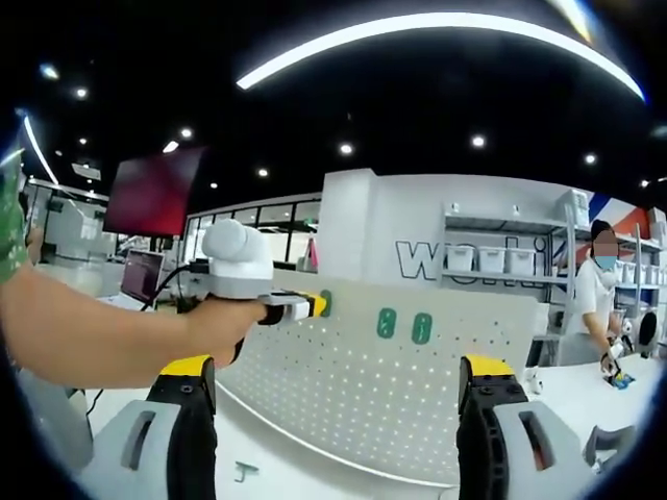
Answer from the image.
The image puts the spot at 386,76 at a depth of 1.7 m.
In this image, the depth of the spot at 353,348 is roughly 0.3 m.
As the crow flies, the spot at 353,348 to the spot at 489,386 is 0.3 m.
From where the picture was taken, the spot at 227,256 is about 0.2 m away.
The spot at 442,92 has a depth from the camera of 1.7 m.
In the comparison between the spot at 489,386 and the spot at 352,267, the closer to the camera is the spot at 489,386.
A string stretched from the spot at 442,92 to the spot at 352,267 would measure 2.4 m.
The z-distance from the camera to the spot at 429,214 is 2.6 m.
